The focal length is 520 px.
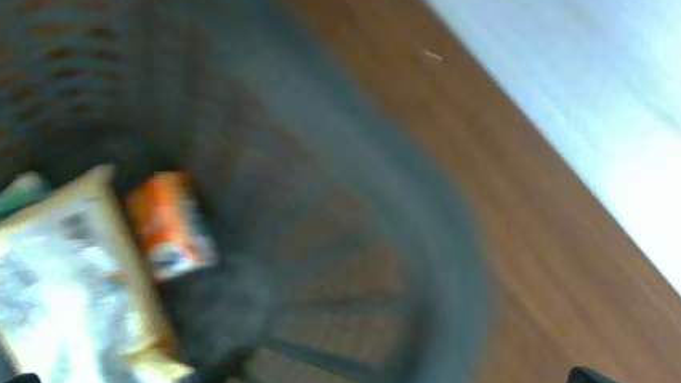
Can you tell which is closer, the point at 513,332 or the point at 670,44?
the point at 670,44

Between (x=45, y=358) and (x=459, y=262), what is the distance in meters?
0.285

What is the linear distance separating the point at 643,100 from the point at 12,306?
1.740ft

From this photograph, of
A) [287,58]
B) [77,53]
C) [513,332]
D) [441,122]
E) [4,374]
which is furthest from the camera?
[441,122]

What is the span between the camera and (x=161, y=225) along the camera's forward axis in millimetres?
355

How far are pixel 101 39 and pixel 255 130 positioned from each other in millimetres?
133

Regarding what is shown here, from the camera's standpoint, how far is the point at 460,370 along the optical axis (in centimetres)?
19.5

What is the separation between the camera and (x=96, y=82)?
0.356m

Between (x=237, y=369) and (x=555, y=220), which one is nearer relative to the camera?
(x=237, y=369)

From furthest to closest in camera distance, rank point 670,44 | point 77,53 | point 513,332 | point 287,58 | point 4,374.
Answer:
point 513,332 > point 670,44 > point 4,374 > point 77,53 > point 287,58

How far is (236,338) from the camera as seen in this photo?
407 millimetres

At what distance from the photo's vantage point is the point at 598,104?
0.513 meters

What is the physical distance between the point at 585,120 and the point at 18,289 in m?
0.520

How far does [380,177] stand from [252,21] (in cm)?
8.7

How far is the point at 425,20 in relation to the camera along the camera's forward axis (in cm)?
58.2

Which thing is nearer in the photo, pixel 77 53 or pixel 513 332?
pixel 77 53

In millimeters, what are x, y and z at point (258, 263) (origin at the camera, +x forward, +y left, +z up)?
(410, 66, -58)

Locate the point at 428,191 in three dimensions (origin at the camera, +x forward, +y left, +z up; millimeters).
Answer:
(209, -35, 0)

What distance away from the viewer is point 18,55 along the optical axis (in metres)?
0.296

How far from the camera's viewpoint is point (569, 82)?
0.523 metres

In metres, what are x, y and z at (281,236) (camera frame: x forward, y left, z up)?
(0.334, 0.039, -0.029)

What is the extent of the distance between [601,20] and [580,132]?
0.410 feet

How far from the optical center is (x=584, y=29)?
47.8cm
